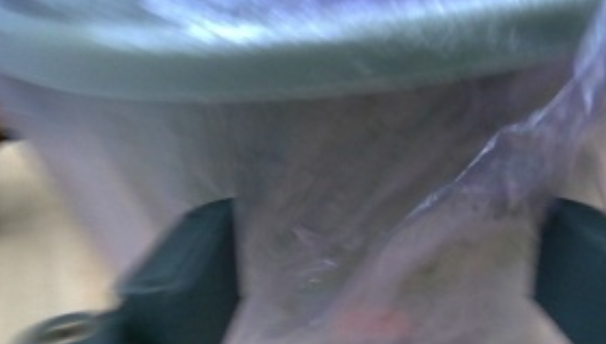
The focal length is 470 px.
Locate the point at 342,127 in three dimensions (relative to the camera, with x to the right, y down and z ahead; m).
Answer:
(0.007, -0.008, 0.082)

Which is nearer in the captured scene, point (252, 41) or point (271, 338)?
point (252, 41)

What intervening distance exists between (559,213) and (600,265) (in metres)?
0.015

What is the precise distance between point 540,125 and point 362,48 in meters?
0.035

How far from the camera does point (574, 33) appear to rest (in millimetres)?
70

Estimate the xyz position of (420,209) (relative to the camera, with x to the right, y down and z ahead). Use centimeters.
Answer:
(2.3, 0.7, 8.9)

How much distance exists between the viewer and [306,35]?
0.229ft

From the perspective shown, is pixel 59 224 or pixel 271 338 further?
pixel 59 224

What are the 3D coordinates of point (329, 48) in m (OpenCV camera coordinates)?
(0.004, -0.018, 0.069)

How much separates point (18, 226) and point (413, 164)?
0.396m

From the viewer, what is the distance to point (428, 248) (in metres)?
0.096

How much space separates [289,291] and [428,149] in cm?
4.9

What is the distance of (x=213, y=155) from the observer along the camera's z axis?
9.1 centimetres

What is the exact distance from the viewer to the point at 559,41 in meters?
0.070

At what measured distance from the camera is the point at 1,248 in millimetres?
372

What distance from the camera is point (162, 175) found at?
10.1 cm

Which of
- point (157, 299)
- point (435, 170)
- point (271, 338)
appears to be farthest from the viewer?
point (271, 338)

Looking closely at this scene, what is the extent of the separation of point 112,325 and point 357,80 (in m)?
0.049

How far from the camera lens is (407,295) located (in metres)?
0.109

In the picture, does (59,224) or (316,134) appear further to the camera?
(59,224)

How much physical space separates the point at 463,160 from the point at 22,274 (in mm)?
350

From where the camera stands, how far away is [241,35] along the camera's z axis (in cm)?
7.2

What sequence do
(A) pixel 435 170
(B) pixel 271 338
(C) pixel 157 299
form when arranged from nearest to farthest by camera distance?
(C) pixel 157 299 → (A) pixel 435 170 → (B) pixel 271 338
